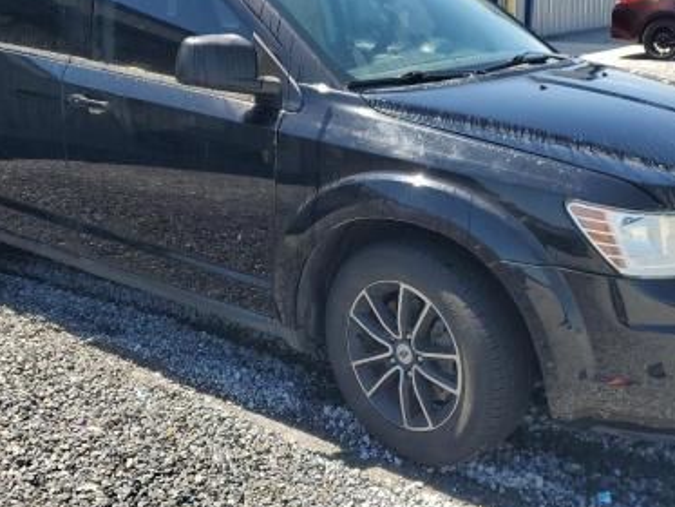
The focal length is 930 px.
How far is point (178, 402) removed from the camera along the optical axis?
3.68 m

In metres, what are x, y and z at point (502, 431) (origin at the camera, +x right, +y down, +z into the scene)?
(0.54, 0.58, 3.03)

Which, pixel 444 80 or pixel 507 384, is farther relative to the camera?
pixel 444 80

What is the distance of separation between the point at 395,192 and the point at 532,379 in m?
0.75

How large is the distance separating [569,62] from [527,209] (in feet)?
4.80

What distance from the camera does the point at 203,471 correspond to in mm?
3161

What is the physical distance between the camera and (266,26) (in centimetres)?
343

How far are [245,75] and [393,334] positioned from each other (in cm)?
105

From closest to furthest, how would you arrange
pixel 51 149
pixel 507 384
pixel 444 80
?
pixel 507 384 < pixel 444 80 < pixel 51 149

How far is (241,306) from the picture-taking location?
364 cm

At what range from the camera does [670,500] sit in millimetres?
3036

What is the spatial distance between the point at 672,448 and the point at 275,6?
7.19ft

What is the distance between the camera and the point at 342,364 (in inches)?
132

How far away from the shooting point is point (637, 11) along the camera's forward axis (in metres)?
15.5

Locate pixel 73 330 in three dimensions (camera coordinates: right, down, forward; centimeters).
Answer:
(-127, 37, 445)

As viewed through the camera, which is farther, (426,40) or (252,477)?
(426,40)

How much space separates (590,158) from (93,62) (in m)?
2.22

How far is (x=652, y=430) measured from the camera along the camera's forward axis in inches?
111

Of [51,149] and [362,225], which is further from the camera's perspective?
[51,149]

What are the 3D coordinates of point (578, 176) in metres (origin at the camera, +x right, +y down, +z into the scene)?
(0.72, -0.23, 2.78)

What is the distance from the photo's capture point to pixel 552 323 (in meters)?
2.79

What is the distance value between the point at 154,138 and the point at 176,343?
1.05m

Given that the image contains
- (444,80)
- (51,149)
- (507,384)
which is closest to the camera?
(507,384)
